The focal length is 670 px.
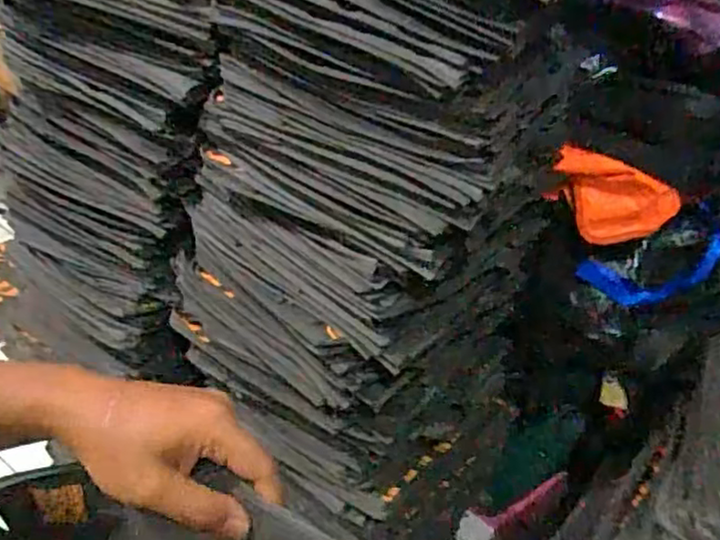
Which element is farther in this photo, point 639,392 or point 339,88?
point 639,392

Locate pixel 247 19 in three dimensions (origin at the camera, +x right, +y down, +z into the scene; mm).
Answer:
(-100, -223, 591)

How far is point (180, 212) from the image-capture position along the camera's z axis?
29.33 inches

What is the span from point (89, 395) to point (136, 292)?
486mm

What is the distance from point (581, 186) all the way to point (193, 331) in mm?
497

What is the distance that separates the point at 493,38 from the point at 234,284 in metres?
0.374

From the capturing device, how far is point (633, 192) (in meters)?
0.788

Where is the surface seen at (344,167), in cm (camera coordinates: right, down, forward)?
(-1.4, -9.2, 59.8)

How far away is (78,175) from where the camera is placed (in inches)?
31.99

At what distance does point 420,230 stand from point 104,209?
1.429 ft

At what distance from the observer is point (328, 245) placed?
63.3 cm

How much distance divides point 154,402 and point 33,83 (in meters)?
0.556

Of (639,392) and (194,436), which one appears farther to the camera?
(639,392)

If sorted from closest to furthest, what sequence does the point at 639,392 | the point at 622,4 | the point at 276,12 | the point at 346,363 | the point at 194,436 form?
1. the point at 194,436
2. the point at 276,12
3. the point at 346,363
4. the point at 622,4
5. the point at 639,392

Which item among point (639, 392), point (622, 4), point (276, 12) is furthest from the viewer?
point (639, 392)

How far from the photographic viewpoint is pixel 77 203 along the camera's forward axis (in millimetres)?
829

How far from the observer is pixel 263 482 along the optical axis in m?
0.359

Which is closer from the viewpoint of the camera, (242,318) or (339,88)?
(339,88)

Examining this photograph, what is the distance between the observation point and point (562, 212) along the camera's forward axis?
0.895 metres

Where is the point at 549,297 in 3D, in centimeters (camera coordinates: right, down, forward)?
(26.3, 3.9, 94.2)

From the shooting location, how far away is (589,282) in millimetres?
923

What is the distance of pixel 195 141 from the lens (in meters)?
0.685

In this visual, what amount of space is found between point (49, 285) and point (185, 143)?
362mm
